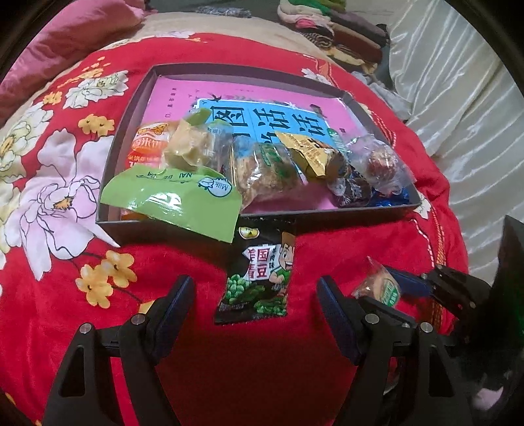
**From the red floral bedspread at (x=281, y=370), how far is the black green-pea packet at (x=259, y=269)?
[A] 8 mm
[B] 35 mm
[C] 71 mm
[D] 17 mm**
[C]

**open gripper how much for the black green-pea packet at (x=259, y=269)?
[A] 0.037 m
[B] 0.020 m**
[A]

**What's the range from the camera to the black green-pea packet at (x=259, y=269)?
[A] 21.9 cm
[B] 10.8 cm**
[B]

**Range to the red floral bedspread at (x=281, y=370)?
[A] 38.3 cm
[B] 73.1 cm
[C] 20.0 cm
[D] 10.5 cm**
[D]

